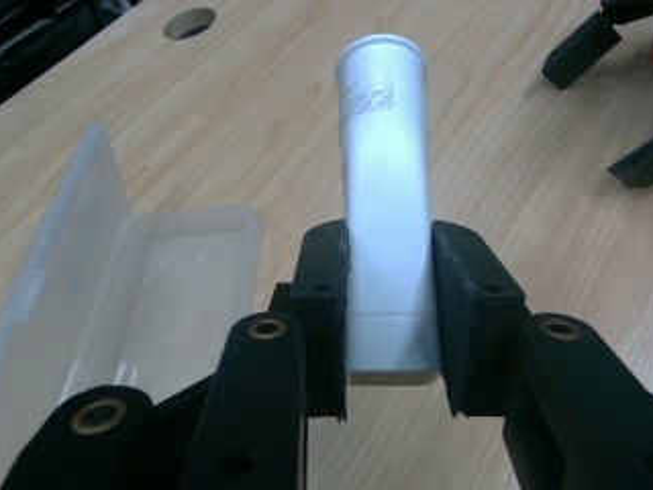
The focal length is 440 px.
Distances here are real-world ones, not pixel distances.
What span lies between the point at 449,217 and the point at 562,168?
67 mm

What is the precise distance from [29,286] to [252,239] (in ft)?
0.38

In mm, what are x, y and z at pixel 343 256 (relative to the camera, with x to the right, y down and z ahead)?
(4, 2, 92)

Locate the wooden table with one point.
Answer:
(547, 235)

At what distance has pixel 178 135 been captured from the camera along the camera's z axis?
316 mm

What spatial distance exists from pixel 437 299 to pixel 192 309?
0.17 meters

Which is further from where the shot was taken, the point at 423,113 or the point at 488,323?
the point at 423,113

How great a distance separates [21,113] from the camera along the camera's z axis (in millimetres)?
375

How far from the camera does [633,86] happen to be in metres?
0.25

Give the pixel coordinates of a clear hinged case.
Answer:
(68, 307)

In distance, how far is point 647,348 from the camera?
17.6cm

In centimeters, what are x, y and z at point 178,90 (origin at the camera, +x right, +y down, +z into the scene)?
(-11.4, -11.9, 34.7)

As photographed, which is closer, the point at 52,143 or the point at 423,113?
the point at 423,113

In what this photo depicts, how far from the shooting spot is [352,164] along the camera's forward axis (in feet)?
0.36

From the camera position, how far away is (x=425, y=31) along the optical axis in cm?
32.2

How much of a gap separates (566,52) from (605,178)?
0.256 feet

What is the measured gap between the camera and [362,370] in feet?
0.29

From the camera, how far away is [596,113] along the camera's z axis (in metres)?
0.25
